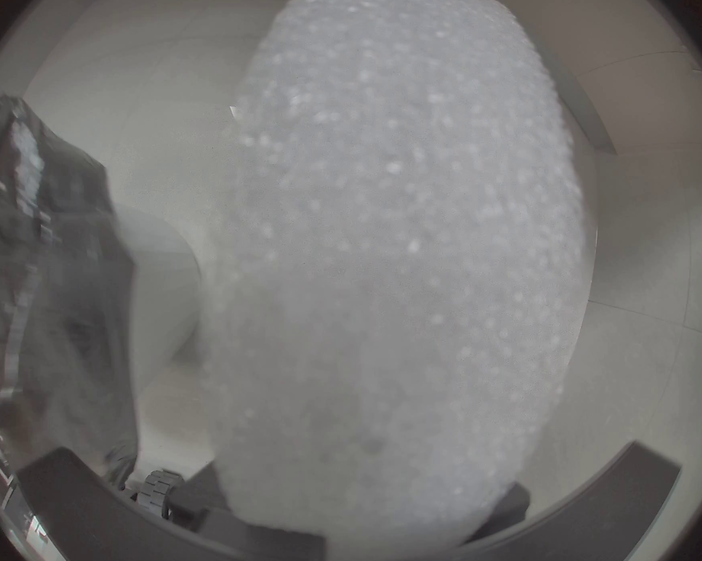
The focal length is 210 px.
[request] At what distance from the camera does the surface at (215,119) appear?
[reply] The camera depth at the surface at (215,119) is 146 millimetres.
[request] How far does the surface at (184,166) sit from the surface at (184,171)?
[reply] The Euclidean distance from the surface at (184,171) to the surface at (184,166) measures 6 millimetres.
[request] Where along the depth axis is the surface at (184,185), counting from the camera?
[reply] Looking through the camera, the surface at (184,185) is about 142 millimetres away.
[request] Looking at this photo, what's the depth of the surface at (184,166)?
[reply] From the viewpoint of this photo, the surface at (184,166) is 142 millimetres away.
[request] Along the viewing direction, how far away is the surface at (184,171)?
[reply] The surface at (184,171) has a depth from the camera of 142 millimetres.
